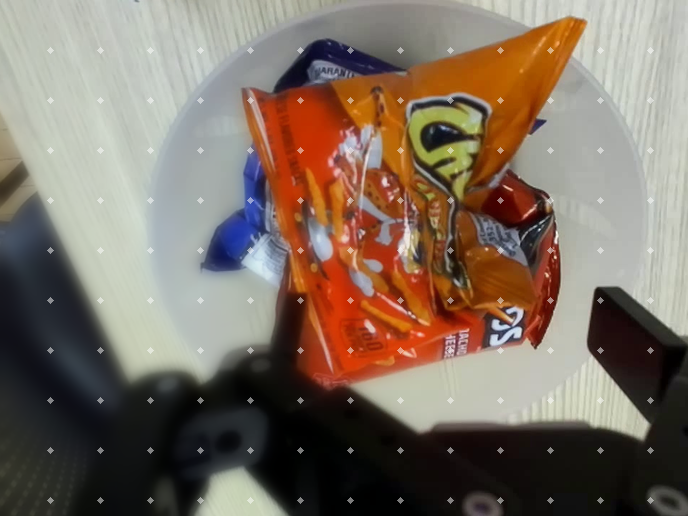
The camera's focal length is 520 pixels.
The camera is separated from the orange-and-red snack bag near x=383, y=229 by 19 centimetres.
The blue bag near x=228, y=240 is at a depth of 25 centimetres.
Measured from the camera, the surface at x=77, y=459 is 66 centimetres away.
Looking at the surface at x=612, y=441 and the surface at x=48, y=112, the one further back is the surface at x=48, y=112.
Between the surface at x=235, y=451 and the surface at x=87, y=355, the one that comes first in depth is the surface at x=235, y=451.
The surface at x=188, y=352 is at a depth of 35 centimetres.
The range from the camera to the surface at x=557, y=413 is 36 centimetres.
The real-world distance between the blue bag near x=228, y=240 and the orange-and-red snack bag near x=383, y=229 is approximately 9 centimetres.
